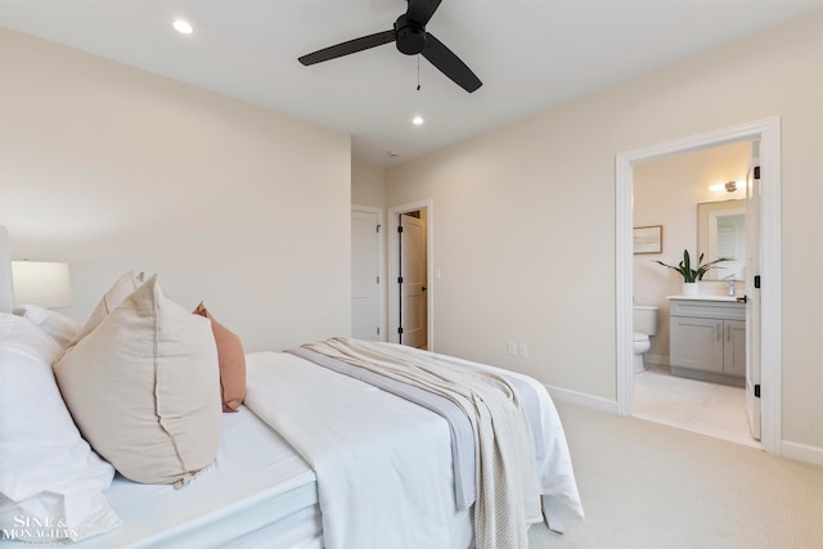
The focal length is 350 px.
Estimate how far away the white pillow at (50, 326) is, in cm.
131.7
